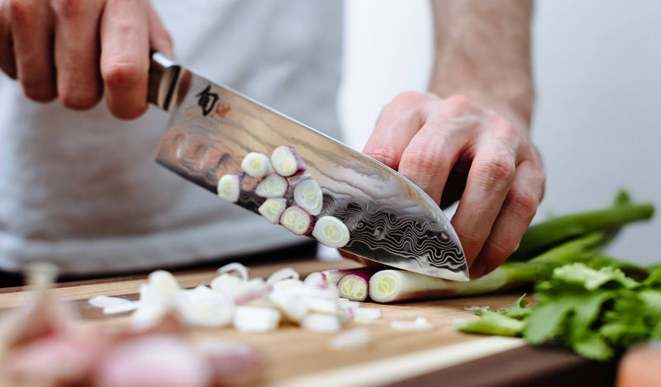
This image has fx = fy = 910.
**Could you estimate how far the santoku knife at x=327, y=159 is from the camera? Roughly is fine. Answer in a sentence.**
From where the picture was taken, the santoku knife at x=327, y=159 is about 46 cm away.

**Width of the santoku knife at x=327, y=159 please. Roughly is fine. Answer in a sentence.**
In reality, the santoku knife at x=327, y=159 is 5 cm wide.

